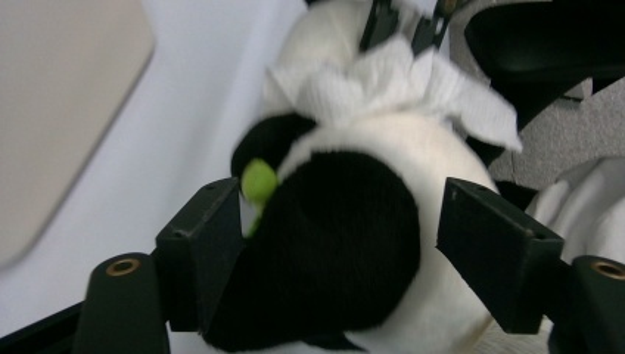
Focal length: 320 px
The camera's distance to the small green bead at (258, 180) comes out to five inches.
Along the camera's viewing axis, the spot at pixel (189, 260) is three inches out.
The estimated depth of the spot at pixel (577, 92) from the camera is forty-eight inches.
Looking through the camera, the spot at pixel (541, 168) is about forty-three inches away.
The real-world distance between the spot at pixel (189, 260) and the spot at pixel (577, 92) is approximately sixty-three inches.
